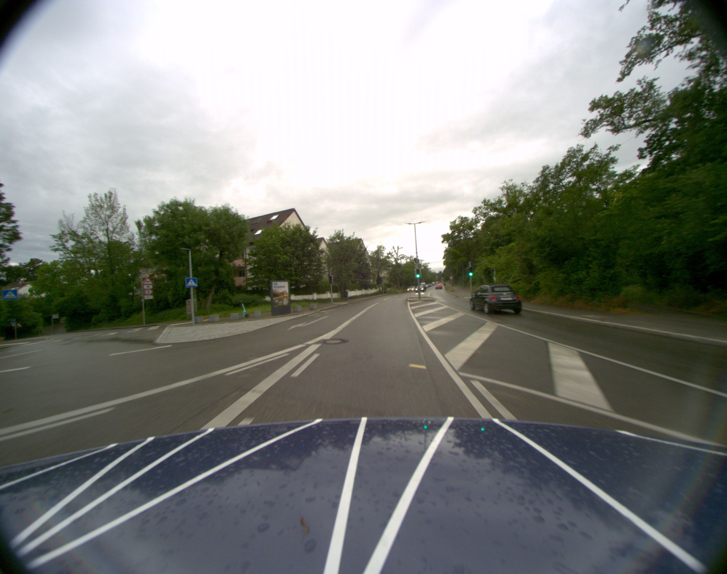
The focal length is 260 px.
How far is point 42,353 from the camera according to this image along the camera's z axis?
10.3m

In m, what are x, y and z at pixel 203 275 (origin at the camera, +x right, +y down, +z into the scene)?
(-14.27, -1.29, 22.51)

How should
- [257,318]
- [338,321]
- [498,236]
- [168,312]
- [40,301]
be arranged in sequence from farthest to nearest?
1. [40,301]
2. [498,236]
3. [168,312]
4. [257,318]
5. [338,321]

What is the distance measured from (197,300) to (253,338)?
17486 mm

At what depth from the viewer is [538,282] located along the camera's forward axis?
1641 centimetres

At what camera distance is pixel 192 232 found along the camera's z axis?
2124 cm

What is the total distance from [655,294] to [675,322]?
414 inches

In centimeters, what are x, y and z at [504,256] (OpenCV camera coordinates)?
(1423, -339, 2605)

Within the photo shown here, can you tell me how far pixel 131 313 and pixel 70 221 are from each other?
13.5 m

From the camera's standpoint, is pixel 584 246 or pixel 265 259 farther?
pixel 265 259

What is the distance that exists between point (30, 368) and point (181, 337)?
15.1 feet

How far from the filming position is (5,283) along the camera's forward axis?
18.4 m

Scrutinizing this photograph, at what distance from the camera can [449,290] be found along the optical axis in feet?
161

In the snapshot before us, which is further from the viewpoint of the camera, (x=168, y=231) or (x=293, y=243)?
(x=293, y=243)

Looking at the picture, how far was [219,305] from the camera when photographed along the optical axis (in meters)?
24.3

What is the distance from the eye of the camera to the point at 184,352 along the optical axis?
8054 mm

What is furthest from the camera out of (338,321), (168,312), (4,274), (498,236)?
(498,236)

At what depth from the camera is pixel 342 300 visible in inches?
1334

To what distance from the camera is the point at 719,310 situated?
32.3 ft

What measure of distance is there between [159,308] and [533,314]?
1323 inches

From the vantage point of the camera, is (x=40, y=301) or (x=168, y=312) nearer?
(x=168, y=312)

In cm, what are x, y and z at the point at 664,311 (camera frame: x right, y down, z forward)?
(1461, 106, 1244)

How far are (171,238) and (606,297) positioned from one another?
2933 cm
